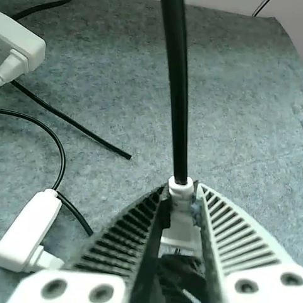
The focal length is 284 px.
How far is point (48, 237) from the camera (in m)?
0.214
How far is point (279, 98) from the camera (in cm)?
47.6
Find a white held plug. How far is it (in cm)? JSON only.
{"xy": [179, 229], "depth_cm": 13.3}
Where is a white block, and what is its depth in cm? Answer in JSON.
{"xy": [26, 233], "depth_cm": 18.3}
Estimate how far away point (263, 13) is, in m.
0.618
